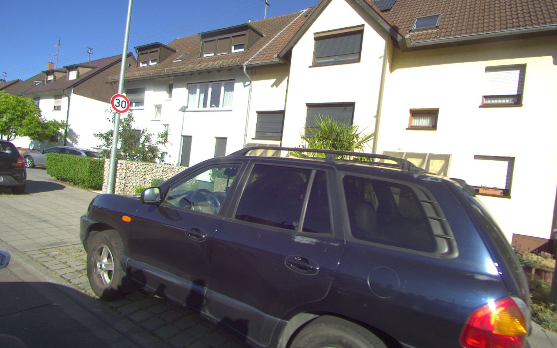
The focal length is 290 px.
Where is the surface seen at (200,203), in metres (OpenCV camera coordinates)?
(-0.81, 0.30, 3.00)

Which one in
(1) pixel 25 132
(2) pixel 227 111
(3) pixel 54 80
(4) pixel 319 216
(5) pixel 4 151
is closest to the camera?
(4) pixel 319 216

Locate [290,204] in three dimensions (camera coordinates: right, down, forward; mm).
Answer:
(86, 207, 2035)

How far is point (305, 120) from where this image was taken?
11.7 metres

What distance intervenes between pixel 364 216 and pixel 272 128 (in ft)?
39.6

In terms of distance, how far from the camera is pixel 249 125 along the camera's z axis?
14.2 meters

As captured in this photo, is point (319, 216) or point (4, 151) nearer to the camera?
point (319, 216)

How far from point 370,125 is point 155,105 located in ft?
47.6

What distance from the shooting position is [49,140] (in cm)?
2300

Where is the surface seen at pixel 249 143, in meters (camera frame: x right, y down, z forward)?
(-1.43, -1.42, 14.14)

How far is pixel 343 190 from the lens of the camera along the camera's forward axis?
1.84 m

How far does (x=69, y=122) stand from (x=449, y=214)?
30.2m

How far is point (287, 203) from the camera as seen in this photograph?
2037 mm

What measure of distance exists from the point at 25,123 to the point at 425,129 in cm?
2619

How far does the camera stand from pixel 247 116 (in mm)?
14355

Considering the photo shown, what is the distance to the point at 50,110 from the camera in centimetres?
2696

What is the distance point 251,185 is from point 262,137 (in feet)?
39.1

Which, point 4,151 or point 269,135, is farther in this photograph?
point 269,135

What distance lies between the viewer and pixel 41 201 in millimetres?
7665

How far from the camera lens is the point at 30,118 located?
2165 centimetres

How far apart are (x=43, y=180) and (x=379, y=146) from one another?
13.8m

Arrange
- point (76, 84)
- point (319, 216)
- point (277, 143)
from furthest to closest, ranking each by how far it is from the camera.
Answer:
point (76, 84)
point (277, 143)
point (319, 216)
